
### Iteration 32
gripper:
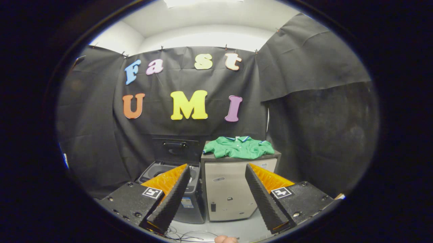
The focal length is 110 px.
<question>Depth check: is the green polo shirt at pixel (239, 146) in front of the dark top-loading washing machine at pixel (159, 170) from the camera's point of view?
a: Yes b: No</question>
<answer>a</answer>
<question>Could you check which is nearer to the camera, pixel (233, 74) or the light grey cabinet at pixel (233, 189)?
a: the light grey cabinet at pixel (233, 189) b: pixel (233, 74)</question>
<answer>a</answer>
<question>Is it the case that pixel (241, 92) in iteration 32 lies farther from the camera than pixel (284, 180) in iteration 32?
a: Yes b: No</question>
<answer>a</answer>

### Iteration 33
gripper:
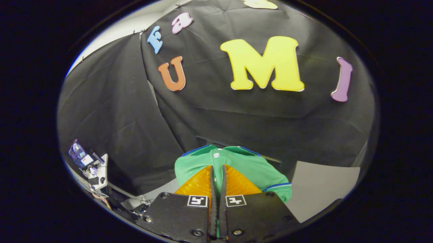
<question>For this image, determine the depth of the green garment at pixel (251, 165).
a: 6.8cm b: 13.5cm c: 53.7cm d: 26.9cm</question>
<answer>b</answer>
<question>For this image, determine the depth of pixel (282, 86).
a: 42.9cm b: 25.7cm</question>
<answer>a</answer>
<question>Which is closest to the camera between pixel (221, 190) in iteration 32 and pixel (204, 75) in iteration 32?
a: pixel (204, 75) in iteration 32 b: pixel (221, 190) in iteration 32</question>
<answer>b</answer>

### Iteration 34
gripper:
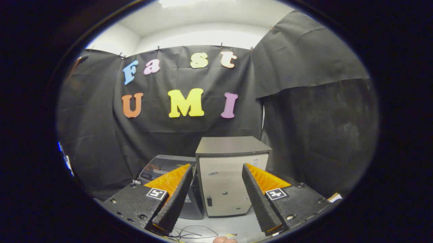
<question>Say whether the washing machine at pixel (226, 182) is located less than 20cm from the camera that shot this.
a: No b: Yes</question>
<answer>a</answer>
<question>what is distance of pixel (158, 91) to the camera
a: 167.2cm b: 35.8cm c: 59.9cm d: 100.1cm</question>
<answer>d</answer>
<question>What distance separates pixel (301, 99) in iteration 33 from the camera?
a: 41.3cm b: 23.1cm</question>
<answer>a</answer>
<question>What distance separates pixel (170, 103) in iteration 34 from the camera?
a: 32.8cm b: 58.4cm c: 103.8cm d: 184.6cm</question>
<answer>c</answer>
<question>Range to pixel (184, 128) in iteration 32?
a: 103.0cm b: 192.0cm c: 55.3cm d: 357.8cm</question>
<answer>a</answer>
